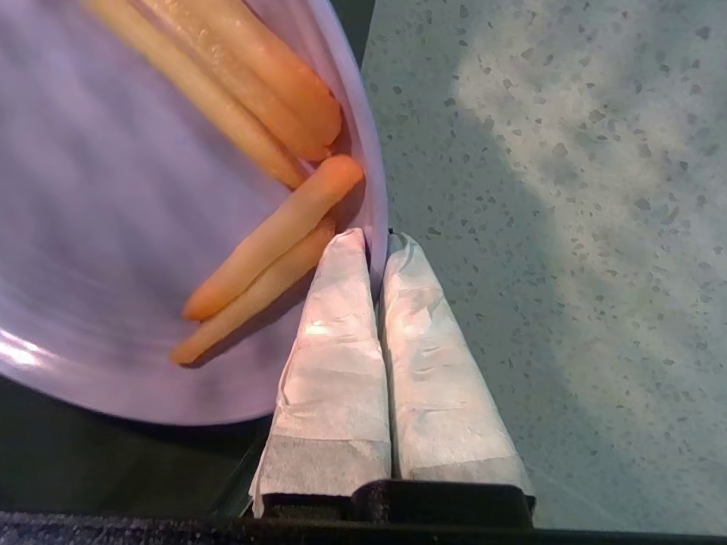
Query: Depth reading at pixel x=717, y=496?
A) 11.3cm
B) 20.8cm
Result: B
Query: Which lies at the greater depth: pixel x=569, y=417 or pixel x=676, y=26?
A) pixel x=676, y=26
B) pixel x=569, y=417
Result: B
Query: How far off is pixel x=396, y=162 from whoever took this picture?
A) 17.3cm
B) 11.6cm
Result: A
Query: Compute the depth of pixel x=371, y=39 in camera coordinates.
A) 26.6cm
B) 15.1cm
C) 47.0cm
D) 82.9cm
Result: B
Query: How far off is pixel x=449, y=200 from whoever took this picture?
A) 5.7cm
B) 12.0cm
C) 8.3cm
D) 17.4cm
Result: D
